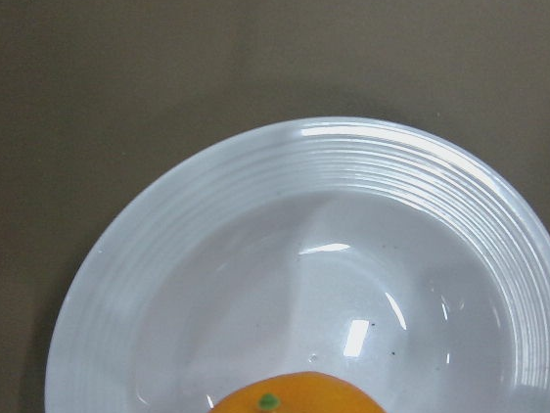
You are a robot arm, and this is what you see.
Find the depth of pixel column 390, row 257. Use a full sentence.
The z-distance from the camera to pixel column 390, row 257 is 20.7cm.
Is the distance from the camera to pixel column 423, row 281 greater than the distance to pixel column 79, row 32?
Yes
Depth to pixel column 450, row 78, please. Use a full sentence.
The range from the camera to pixel column 450, row 78 is 21.3cm.
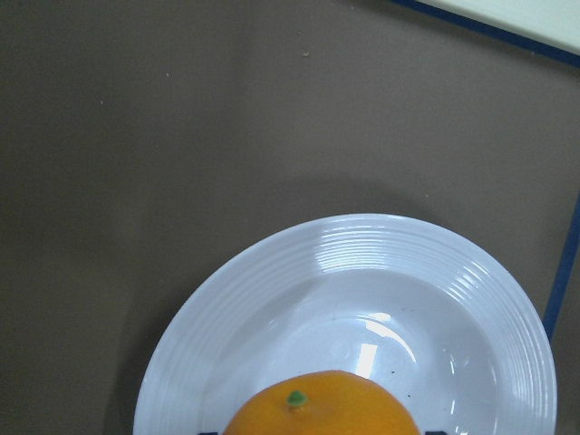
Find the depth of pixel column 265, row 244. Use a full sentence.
The z-distance from the camera to pixel column 265, row 244 is 19.6cm.
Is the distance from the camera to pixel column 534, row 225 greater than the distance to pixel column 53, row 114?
Yes
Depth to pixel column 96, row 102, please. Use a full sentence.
The range from the camera to pixel column 96, row 102 is 21.5cm.
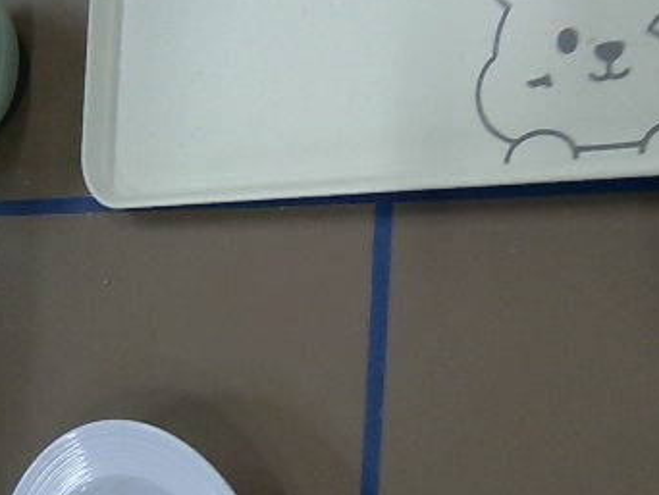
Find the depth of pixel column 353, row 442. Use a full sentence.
The z-distance from the camera to pixel column 353, row 442 is 41.2cm.
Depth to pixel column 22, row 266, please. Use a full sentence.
The range from the camera to pixel column 22, row 266 is 57.4cm.
